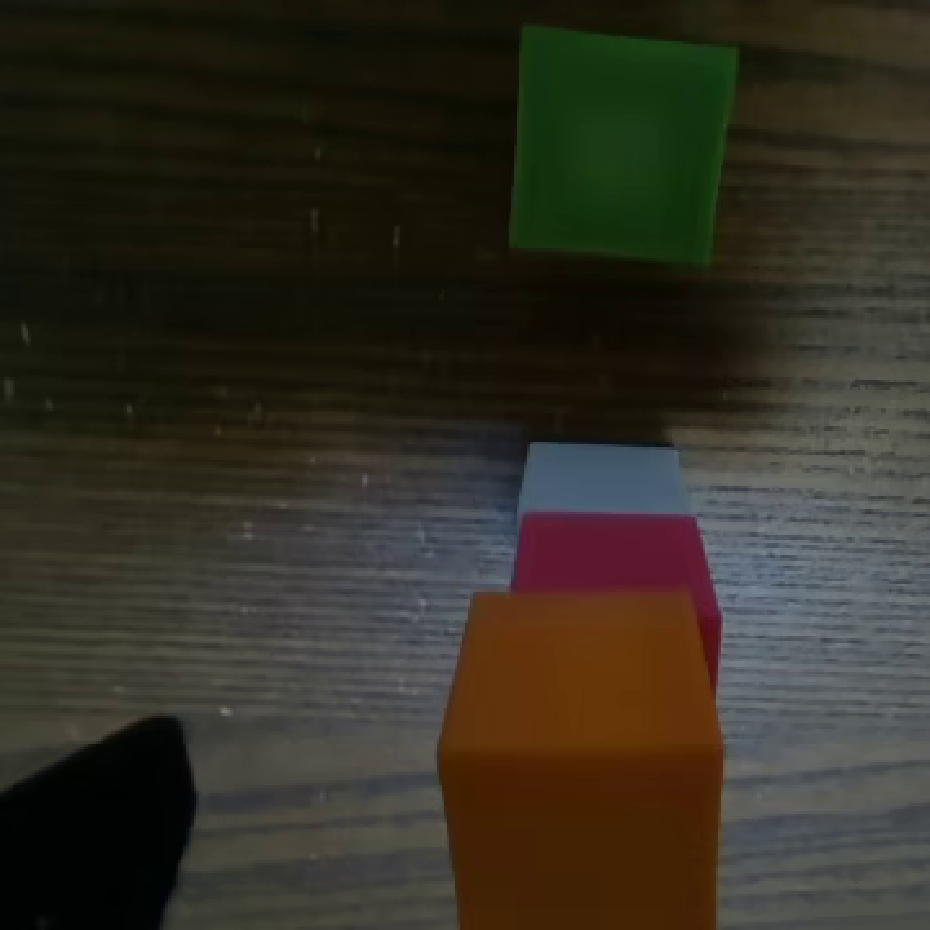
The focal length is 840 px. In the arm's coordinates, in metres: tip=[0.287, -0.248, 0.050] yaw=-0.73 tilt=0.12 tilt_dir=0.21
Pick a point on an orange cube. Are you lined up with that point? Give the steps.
Orange cube: pixel (579, 678)
Going straight down, the gripper lands at: (583, 777)
Gap right in the picture ≈ 0.000 m
Gap up in the picture ≈ 0.018 m
Picture right, in the arm's axes = (cos(yaw), sin(yaw)) = (cos(-0.73), sin(-0.73)) = (0.745, -0.667)
Picture up, in the arm's axes = (-sin(yaw), cos(yaw)) = (0.667, 0.745)
Move = gap right × picture right + gap up × picture up = 0.000 × (0.745, -0.667) + 0.018 × (0.667, 0.745) = (0.012, 0.013) m
Target = tip + move = (0.287, -0.248) + (0.012, 0.013) = (0.299, -0.235) m
Distance to move = √(0.012² + 0.013²) = 0.018 m
Lined up (within 0.02 m)? 0.018 < 0.02, so yes
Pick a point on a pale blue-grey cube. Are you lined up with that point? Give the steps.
Pale blue-grey cube: pixel (605, 479)
Going straight down, the gripper lands at: (583, 777)
Gap right in the picture ≈ 0.004 m
Gap up in the picture ≈ 0.018 m
Picture right, in the arm's axes = (cos(yaw), sin(yaw)) = (cos(-0.73), sin(-0.73)) = (0.745, -0.667)
Picture up, in the arm's axes = (-sin(yaw), cos(yaw)) = (0.667, 0.745)
Move = gap right × picture right + gap up × picture up = 0.004 × (0.745, -0.667) + 0.018 × (0.667, 0.745) = (0.015, 0.011) m
Target = tip + move = (0.287, -0.248) + (0.015, 0.011) = (0.302, -0.237) m
Distance to move = √(0.015² + 0.011²) = 0.019 m
Lined up (within 0.02 m)? 0.019 < 0.02, so yes
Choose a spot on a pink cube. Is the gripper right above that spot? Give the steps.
Pink cube: pixel (616, 554)
Going straight down, the gripper lands at: (583, 777)
Gap right in the picture ≈ 0.004 m
Gap up in the picture ≈ 0.016 m
Picture right, in the arm's axes = (cos(yaw), sin(yaw)) = (cos(-0.73), sin(-0.73)) = (0.745, -0.667)
Picture up, in the arm's axes = (-sin(yaw), cos(yaw)) = (0.667, 0.745)
Move = gap right × picture right + gap up × picture up = 0.004 × (0.745, -0.667) + 0.016 × (0.667, 0.745) = (0.014, 0.009) m
Target = tip + move = (0.287, -0.248) + (0.014, 0.009) = (0.301, -0.239) m
Distance to move = √(0.014² + 0.009²) = 0.017 m
Lined up (within 0.02 m)? 0.017 < 0.02, so yes
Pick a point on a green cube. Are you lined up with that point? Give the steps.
Green cube: pixel (621, 143)
Going straight down, the gripper lands at: (583, 777)
Gap right in the picture ≈ 0.005 m
Gap up in the picture ≈ 0.068 m
Picture right, in the arm's axes = (cos(yaw), sin(yaw)) = (cos(-0.73), sin(-0.73)) = (0.745, -0.667)
Picture up, in the arm's axes = (-sin(yaw), cos(yaw)) = (0.667, 0.745)
Move = gap right × picture right + gap up × picture up = 0.005 × (0.745, -0.667) + 0.068 × (0.667, 0.745) = (0.049, 0.047) m
Target = tip + move = (0.287, -0.248) + (0.049, 0.047) = (0.336, -0.201) m
Distance to move = √(0.049² + 0.047²) = 0.068 m
Lined up (within 0.02 m)? 0.068 ≥ 0.02, so no
